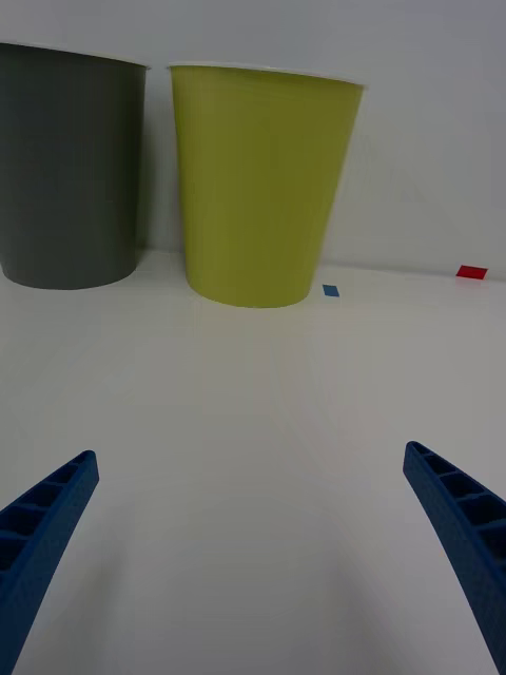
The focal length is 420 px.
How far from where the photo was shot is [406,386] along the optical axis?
1.180 feet

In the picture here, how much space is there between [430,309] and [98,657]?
1.578ft

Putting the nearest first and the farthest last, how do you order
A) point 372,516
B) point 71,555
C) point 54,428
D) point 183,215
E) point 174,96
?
point 71,555, point 372,516, point 54,428, point 174,96, point 183,215

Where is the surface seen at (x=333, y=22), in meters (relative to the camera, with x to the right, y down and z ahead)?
(0.096, -0.370, 0.480)

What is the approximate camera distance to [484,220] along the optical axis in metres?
0.603

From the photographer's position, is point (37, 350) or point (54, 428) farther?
point (37, 350)

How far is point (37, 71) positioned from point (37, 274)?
197mm

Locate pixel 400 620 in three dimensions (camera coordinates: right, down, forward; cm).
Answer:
(6.9, 13.1, 18.9)

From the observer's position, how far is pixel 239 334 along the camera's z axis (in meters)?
0.411

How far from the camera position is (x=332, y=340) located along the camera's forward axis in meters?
0.421

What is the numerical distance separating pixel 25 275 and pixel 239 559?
394mm

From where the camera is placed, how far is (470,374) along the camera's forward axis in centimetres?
38.6

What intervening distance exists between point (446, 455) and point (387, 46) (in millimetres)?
480

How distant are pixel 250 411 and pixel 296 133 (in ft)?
0.826

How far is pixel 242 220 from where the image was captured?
0.417 metres

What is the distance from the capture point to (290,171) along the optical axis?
0.392 meters

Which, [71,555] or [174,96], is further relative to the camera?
[174,96]

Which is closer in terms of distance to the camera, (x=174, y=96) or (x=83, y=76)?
(x=83, y=76)

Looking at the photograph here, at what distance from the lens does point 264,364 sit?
0.369 m

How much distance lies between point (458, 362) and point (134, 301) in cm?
34.3

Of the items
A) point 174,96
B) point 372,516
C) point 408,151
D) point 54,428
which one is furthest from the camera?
point 408,151

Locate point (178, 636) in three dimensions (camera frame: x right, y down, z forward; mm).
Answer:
(-31, 128, 175)

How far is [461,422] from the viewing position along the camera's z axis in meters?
0.322
